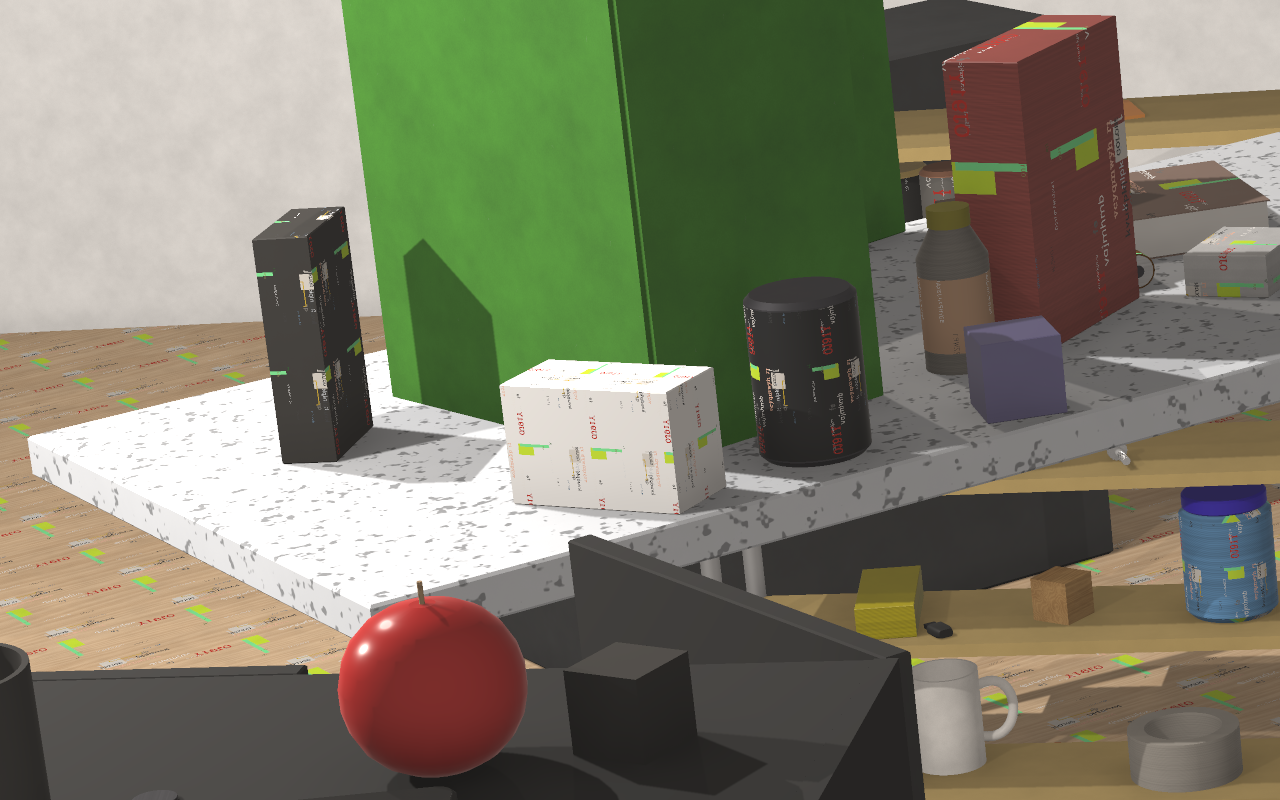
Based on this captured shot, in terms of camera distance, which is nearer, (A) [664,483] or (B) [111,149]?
(A) [664,483]

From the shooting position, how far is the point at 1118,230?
3.260 meters

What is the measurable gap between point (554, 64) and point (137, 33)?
372.6 centimetres

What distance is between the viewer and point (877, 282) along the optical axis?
342.4cm

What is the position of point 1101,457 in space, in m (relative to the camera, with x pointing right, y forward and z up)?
(0.441, 4.397, -0.055)

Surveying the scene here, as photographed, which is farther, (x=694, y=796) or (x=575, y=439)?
(x=575, y=439)

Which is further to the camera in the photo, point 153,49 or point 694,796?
point 153,49

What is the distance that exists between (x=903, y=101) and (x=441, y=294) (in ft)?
6.090

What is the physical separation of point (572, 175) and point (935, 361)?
1.010 ft

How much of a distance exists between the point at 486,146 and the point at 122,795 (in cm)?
111.0

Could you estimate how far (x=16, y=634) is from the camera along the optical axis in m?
5.383

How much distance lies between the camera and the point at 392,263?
3218mm

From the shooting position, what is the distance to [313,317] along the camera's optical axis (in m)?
3.085

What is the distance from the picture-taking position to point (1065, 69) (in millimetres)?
3179

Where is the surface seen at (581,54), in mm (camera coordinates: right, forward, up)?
(-38, 2973, 223)

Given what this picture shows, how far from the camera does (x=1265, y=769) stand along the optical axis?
175.68 inches

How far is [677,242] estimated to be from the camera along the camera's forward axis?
299.4 centimetres
